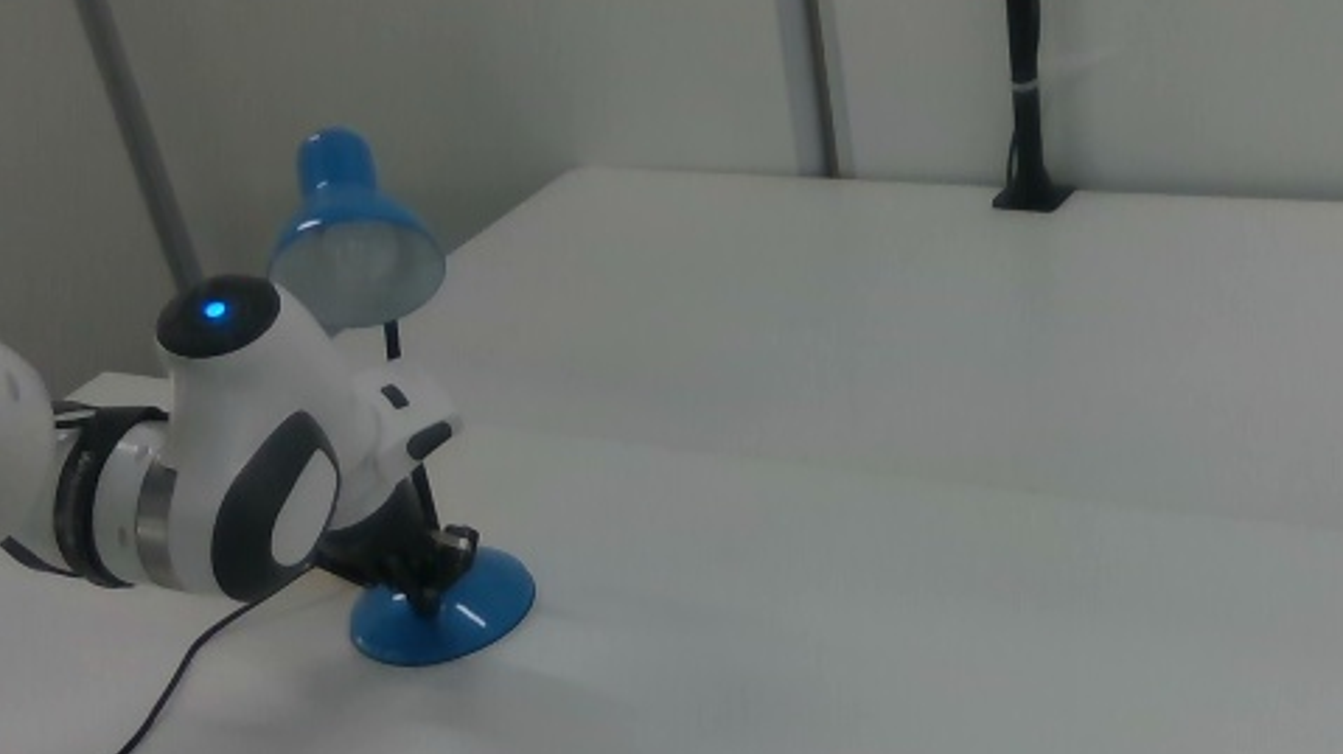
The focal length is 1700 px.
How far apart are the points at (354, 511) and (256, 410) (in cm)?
13.6
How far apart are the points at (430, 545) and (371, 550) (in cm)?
4.8
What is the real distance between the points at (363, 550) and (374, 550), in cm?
0.7
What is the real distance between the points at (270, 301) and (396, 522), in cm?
20.4
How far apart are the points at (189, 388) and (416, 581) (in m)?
0.286
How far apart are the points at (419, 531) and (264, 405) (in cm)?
20.9
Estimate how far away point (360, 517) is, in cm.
108.0
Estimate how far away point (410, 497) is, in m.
1.132
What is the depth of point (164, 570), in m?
0.949
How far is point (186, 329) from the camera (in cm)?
94.7
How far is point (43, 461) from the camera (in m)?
0.762
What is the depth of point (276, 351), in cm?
95.1
